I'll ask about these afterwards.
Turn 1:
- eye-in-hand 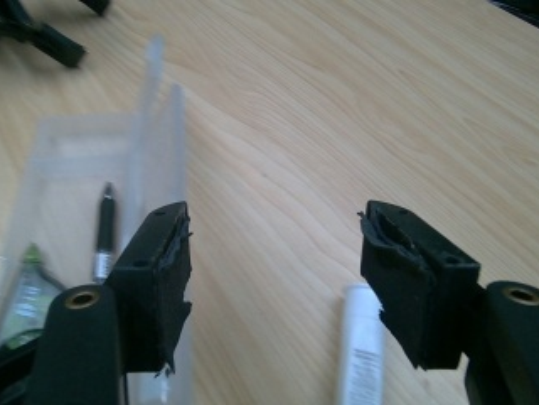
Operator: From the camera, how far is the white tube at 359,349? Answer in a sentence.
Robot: The white tube at 359,349 is at a depth of 7.5 inches.
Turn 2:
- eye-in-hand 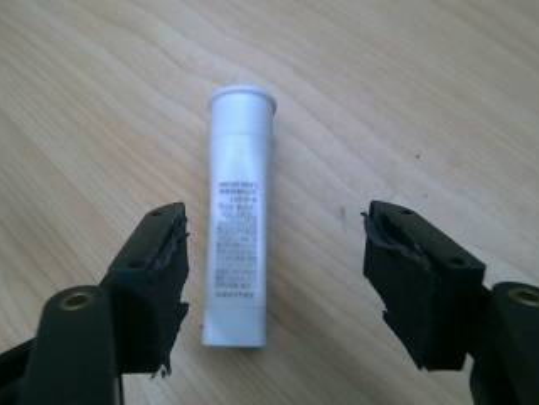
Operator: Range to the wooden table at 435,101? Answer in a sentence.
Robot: From the lens, the wooden table at 435,101 is about 6.4 inches away.
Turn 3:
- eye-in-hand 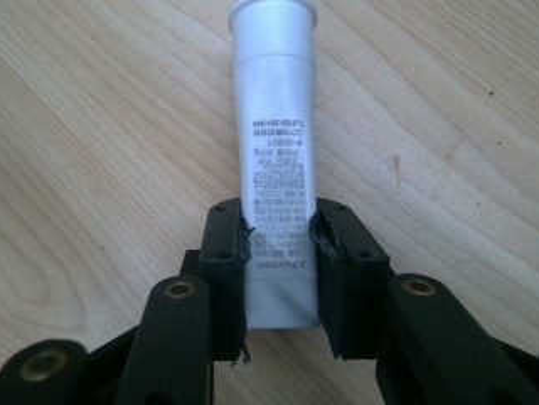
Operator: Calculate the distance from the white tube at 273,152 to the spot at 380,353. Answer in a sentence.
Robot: The direct distance between the white tube at 273,152 and the spot at 380,353 works out to 1.8 inches.
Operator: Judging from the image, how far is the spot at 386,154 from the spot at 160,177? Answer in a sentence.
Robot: From the spot at 386,154 to the spot at 160,177 it is 2.9 inches.
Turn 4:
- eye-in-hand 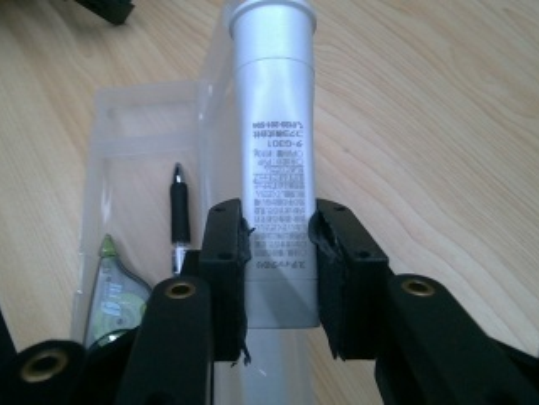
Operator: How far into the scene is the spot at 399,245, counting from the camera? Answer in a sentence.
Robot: The spot at 399,245 sits 8.8 inches from the camera.
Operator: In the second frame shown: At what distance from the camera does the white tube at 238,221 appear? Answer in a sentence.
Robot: The white tube at 238,221 is at a depth of 4.8 inches.
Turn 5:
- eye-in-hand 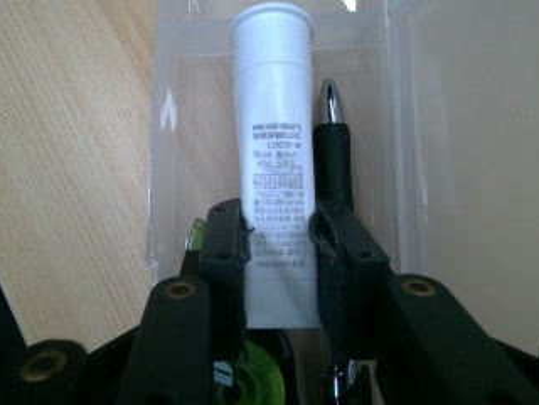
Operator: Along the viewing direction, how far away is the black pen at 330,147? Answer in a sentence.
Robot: By my estimate, the black pen at 330,147 is 4.1 inches from the camera.
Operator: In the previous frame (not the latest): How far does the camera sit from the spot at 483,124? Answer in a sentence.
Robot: Seen from the camera, the spot at 483,124 lies at a depth of 10.2 inches.
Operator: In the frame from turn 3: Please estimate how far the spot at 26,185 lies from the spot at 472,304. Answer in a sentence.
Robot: The straight-line distance between the spot at 26,185 and the spot at 472,304 is 5.6 inches.
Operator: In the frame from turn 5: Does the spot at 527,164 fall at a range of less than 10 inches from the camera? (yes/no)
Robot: Yes
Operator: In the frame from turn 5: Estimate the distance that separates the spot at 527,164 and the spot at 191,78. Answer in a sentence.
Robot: Measured in 3D, the distance from the spot at 527,164 to the spot at 191,78 is 4.6 inches.
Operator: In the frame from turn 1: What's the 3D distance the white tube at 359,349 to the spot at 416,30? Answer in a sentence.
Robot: The white tube at 359,349 and the spot at 416,30 are 13.6 inches apart.
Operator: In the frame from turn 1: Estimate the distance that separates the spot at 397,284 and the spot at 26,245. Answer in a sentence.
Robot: The distance from the spot at 397,284 to the spot at 26,245 is 9.4 inches.
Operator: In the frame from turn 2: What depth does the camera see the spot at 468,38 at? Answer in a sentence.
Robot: The distance from the camera to the spot at 468,38 is 6.9 inches.
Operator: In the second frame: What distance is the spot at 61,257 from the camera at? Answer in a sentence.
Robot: In camera coordinates, the spot at 61,257 has a depth of 5.3 inches.
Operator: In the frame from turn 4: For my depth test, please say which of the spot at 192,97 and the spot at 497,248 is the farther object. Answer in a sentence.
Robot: Comparing the spot at 497,248 and the spot at 192,97, the more distant object is the spot at 192,97.
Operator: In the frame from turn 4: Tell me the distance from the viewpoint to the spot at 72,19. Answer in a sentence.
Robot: The image puts the spot at 72,19 at a depth of 11.6 inches.
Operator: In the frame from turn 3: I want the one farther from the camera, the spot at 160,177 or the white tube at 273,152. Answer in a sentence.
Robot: Of the two, the spot at 160,177 and the white tube at 273,152, the farther is the spot at 160,177.
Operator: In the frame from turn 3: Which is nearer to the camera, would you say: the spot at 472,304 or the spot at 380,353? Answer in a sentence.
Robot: Looking at the spot at 472,304 and the spot at 380,353, the camera sits closer to the spot at 380,353.
